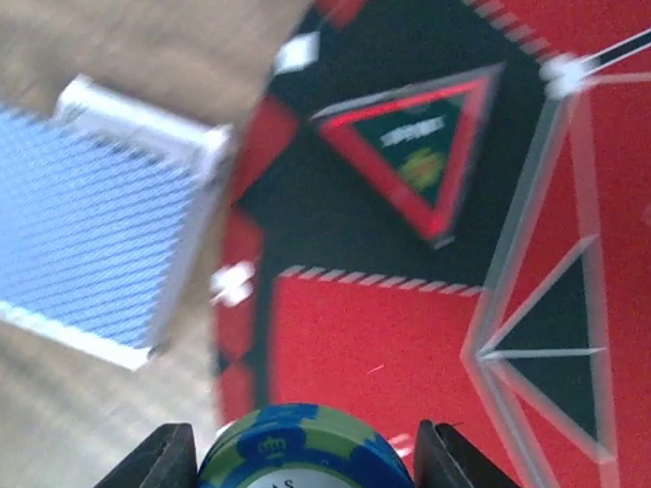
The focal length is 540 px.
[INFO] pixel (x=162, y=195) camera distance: 0.172 meters
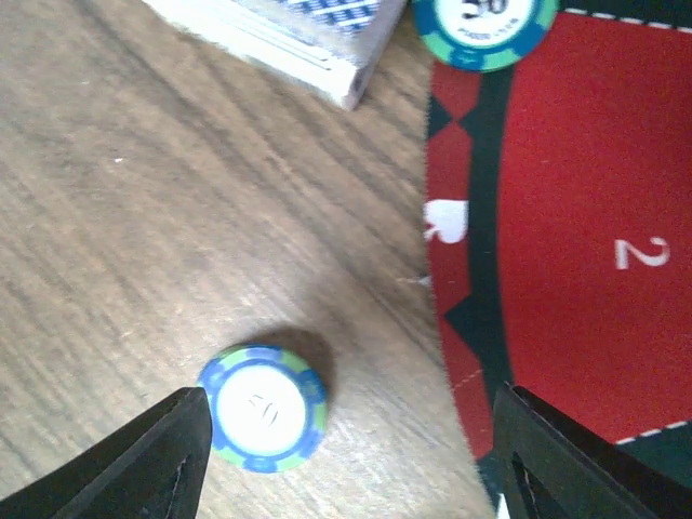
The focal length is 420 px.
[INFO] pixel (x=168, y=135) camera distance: 0.140 meters
